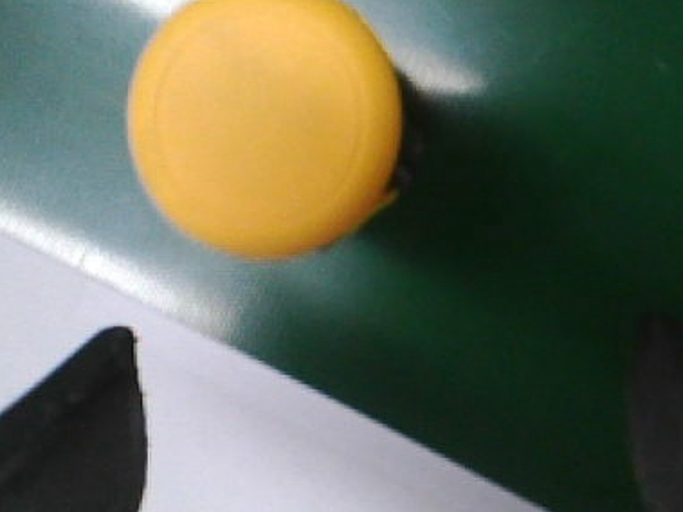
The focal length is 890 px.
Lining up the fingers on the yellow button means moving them 17mm left and 37mm up.
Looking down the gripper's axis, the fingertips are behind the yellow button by 6mm.
